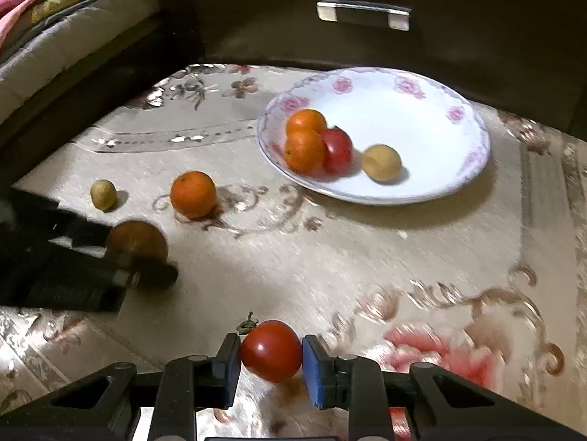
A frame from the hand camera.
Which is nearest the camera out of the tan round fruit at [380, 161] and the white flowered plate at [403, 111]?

The tan round fruit is nearer.

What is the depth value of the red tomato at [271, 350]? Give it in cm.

Close to 13.2 centimetres.

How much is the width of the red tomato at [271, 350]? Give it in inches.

Approximately 1.0 inches.

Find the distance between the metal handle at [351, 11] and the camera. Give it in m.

Somewhere near 0.260 metres.

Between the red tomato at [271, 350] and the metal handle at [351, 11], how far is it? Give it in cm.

I'd say 30.5 centimetres.

